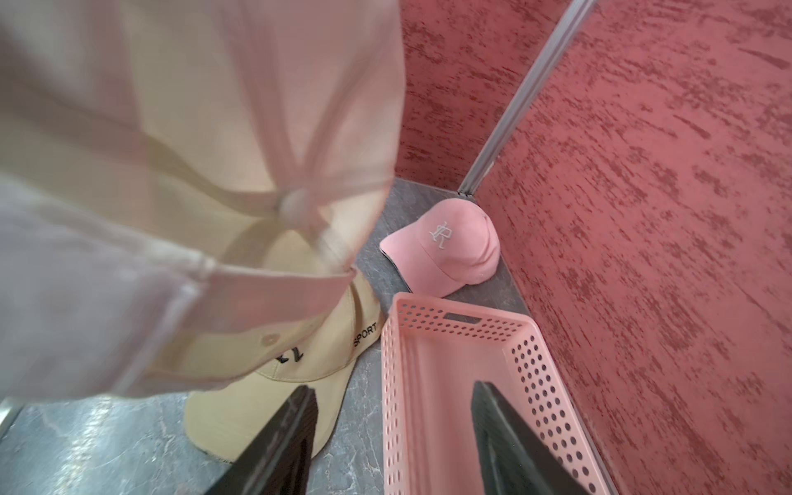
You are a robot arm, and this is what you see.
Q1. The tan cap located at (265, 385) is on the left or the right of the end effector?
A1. Hmm, left.

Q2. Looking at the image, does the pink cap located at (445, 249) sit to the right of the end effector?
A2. Yes

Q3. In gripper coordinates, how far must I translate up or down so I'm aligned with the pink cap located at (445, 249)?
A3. The gripper should go 159 millimeters down.

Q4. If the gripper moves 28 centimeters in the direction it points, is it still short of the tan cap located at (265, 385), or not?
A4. No

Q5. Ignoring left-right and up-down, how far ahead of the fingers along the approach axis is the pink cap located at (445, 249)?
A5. 404 millimeters or so.

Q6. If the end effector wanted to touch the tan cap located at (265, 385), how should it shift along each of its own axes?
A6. Move the gripper 143 millimeters left, 186 millimeters down and 148 millimeters forward.

